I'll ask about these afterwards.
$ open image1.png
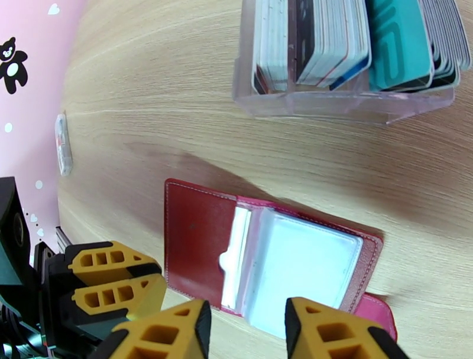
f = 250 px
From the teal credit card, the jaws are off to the left as seen in the photo.
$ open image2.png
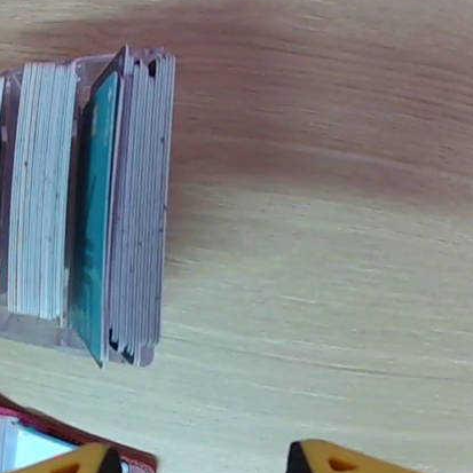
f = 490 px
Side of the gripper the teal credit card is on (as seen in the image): left
